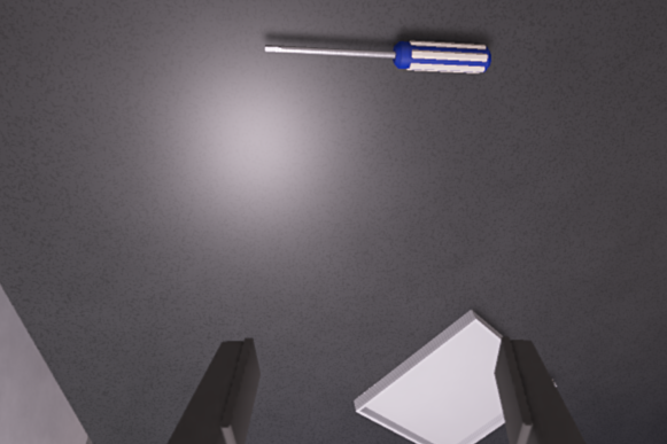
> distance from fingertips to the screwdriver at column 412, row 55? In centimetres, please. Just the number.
25.2
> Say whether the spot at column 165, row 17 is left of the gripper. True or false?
true
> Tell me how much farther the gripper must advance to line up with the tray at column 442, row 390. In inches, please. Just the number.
10.4
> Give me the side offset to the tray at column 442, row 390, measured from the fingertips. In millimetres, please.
right 66
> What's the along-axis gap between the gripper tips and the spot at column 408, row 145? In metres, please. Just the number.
0.267
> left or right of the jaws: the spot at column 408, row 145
right
